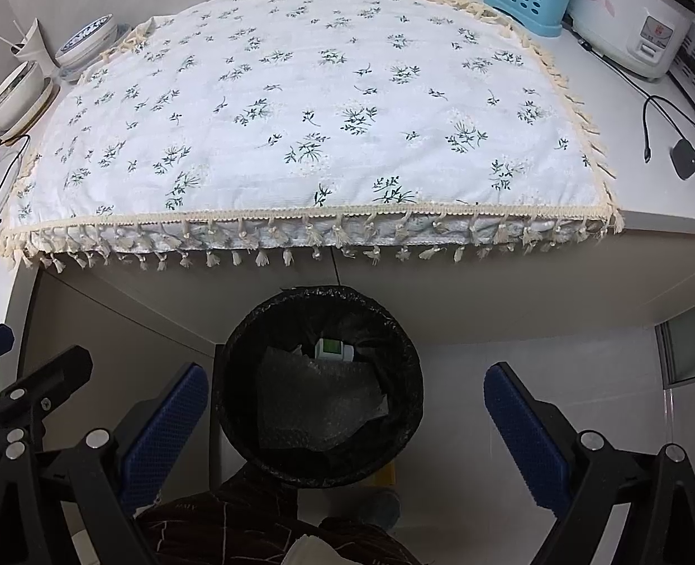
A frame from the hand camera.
The point at 311,84 — depth, in meters? Answer: It's 0.351m away.
The point at 467,176 from the point at 311,84, distance, in meters? Answer: About 0.212m.
need distance the point at 425,92 to the point at 479,384
Give it in meters. Answer: Close to 0.905m.
Could you work out the distance between the point at 101,343 and the point at 256,59, in meters? Answer: My estimate is 0.540m.
